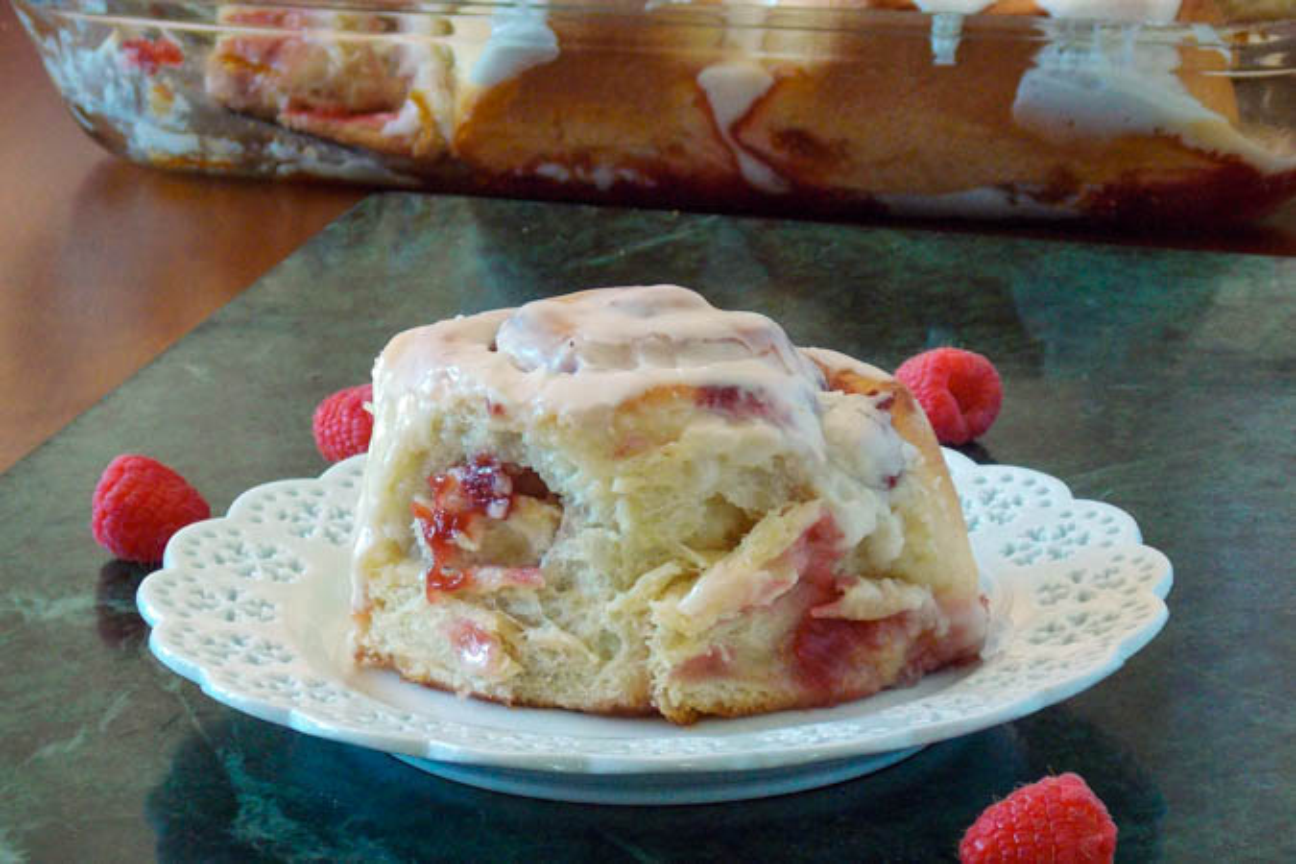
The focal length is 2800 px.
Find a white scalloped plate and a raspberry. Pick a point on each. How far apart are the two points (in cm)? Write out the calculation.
White scalloped plate: pixel (308, 682), depth ≈ 47.3 cm
Raspberry: pixel (143, 507), depth ≈ 56.3 cm
Gap in the image plane ≈ 5.2 cm
Depth gap = 56.3 - 47.3 = 9.0 cm
Distance = √(gap in the image plane² + depth gap²) = √(5.2² + 9.0²) = 10.4 cm
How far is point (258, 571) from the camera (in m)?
0.523
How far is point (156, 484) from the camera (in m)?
0.569
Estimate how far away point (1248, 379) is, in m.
0.678
